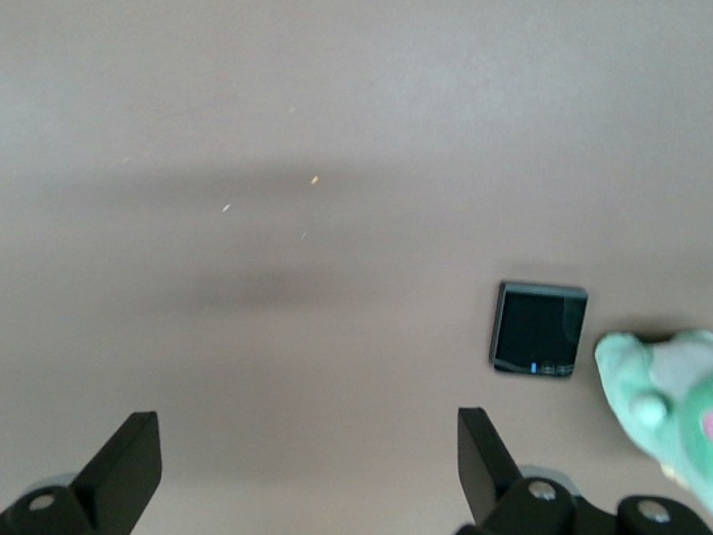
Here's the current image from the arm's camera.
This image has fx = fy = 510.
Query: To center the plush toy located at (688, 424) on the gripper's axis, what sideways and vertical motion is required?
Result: right by 0.238 meters, down by 0.083 meters
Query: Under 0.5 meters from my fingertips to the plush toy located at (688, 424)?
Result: yes
